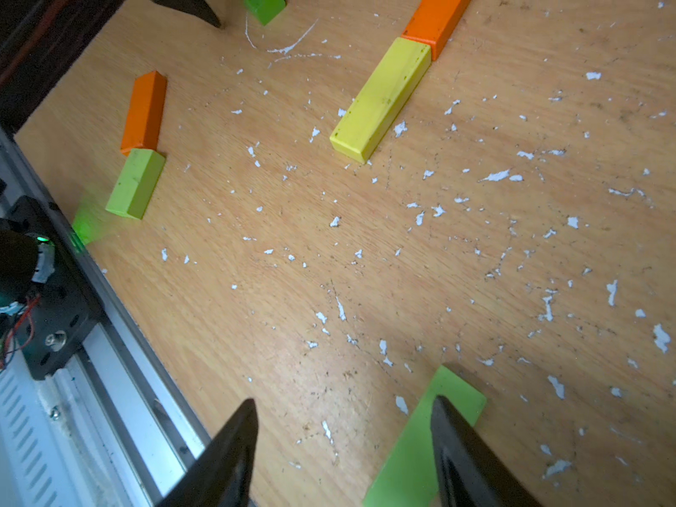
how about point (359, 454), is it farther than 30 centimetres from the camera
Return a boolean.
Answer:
False
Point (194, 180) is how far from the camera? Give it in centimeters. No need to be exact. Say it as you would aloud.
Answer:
Twenty-five centimetres
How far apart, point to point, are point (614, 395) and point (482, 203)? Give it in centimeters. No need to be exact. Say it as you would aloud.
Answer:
Eleven centimetres
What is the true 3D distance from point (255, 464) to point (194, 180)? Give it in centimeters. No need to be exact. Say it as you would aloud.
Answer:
Twenty-one centimetres
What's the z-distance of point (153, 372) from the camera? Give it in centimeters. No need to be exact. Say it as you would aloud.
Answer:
Twenty-one centimetres
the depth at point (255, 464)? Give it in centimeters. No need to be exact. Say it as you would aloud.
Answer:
Seventeen centimetres
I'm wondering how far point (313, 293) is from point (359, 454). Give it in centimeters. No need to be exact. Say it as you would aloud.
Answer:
Nine centimetres
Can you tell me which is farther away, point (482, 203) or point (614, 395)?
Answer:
Point (482, 203)
